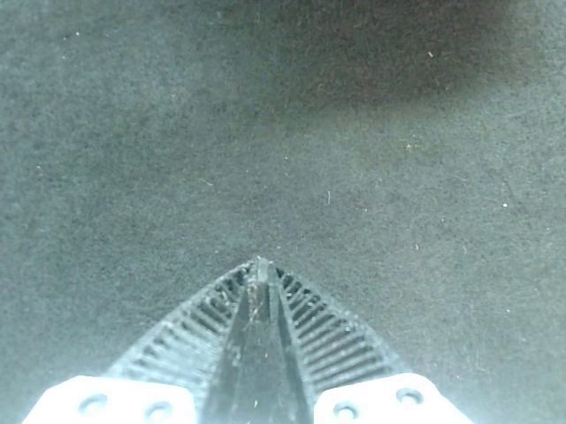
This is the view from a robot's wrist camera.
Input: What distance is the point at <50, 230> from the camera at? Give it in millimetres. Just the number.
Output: 151
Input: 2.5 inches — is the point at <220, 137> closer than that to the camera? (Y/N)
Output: N
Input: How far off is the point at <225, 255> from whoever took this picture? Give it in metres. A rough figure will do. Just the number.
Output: 0.15
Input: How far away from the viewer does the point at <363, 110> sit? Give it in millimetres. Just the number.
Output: 150
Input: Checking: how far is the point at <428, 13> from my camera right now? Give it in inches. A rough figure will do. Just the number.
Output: 6
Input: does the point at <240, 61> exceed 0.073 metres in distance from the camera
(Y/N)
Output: Y
